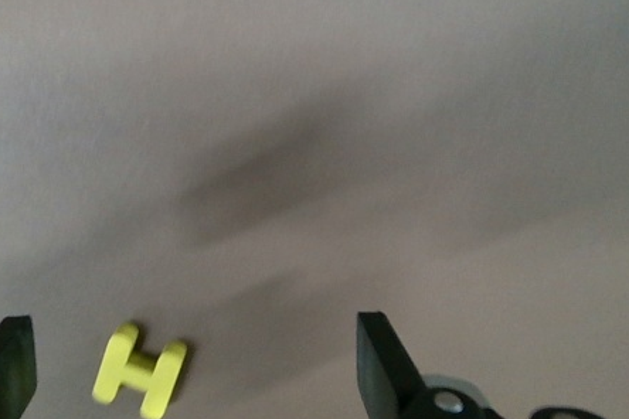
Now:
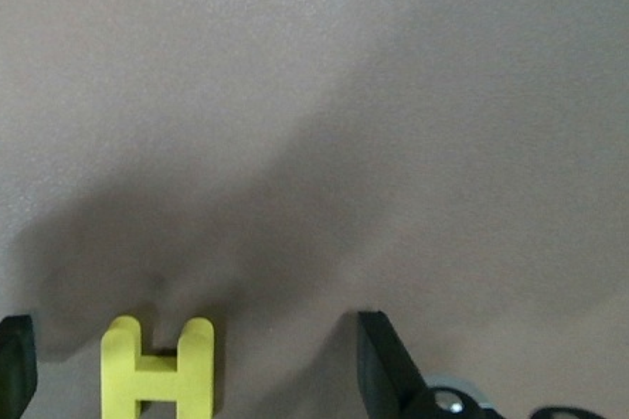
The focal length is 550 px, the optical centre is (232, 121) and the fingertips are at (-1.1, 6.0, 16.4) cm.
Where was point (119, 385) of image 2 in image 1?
[111, 369]
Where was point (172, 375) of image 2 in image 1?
[148, 375]
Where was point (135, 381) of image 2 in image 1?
[124, 371]
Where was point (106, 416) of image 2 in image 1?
[98, 385]
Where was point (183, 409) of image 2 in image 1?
[149, 398]
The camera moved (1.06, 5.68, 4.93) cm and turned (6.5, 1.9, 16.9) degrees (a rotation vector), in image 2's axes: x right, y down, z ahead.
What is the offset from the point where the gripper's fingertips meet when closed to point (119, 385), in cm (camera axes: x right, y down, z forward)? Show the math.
Match in image 1: (111, 369)
Lens distortion: small
With the camera's turn undone = (111, 369) rotated by (-6.5, -1.9, -16.9) degrees = (176, 479)
Disparity in y = 479 - 385 = 94 px
Pixels from centre = 479 - 121 = 358 px
Depth = (focal length × move down - pixels from centre × move ahead) / disparity = (550 × 5.68 - 358 × 4.93) / 94 = (3124 - 1764.94) / 94 = 1359.06 / 94 = 14.5 cm
Right of the camera = (x - centre x) × depth / focal length = (119 - 232) × 14.5 / 550 = -3.0 cm
Down from the camera = (y - centre y) × depth / focal length = (385 - 121) × 14.5 / 550 = 7.0 cm
Offset = (right, down, depth) - fingertips = (-3.0, 7.0, 14.5) - (-1.1, 6.0, 16.4) = (-1.9, 1.0, -1.9) cm
Would the fingertips close on that exact spot? yes
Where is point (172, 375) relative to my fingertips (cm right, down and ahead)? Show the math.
Match in image 1: (148, 375)
Lens distortion: small
With the camera's turn undone = (148, 375) rotated by (-6.5, -1.9, -16.9) degrees = (216, 473)
Disparity in y = 473 - 375 = 98 px
Pixels from centre = 473 - 121 = 352 px
Depth = (focal length × move down - pixels from centre × move ahead) / disparity = (550 × 5.68 - 352 × 4.93) / 98 = (3124 - 1735.36) / 98 = 1388.64 / 98 = 14.2 cm
Right of the camera = (x - centre x) × depth / focal length = (172 - 232) × 14.2 / 550 = -1.5 cm
Down from the camera = (y - centre y) × depth / focal length = (375 - 121) × 14.2 / 550 = 6.6 cm
Offset = (right, down, depth) - fingertips = (-1.5, 6.6, 14.2) - (-1.1, 6.0, 16.4) = (-0.4, 0.6, -2.2) cm
Would the fingertips close on that exact spot? yes
